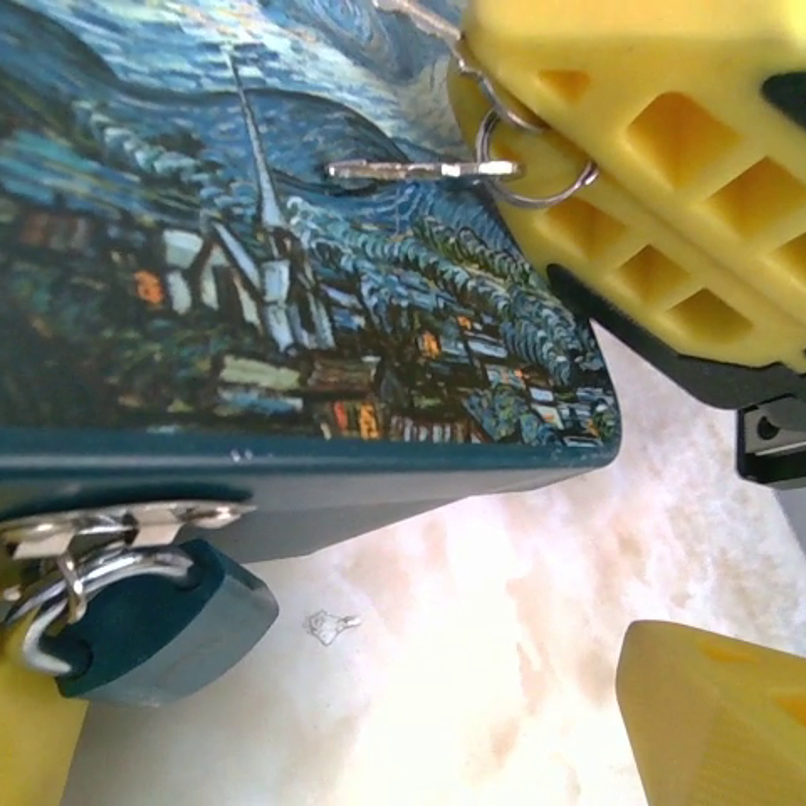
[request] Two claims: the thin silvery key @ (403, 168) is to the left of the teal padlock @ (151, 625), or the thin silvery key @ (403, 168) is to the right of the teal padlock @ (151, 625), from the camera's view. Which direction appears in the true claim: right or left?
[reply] right
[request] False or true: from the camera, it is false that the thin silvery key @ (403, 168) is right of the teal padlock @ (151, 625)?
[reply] false
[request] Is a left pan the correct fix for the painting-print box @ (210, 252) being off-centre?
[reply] yes
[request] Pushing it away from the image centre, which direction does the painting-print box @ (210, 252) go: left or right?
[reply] left
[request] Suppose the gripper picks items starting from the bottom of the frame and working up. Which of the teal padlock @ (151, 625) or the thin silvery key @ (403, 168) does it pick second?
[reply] the thin silvery key
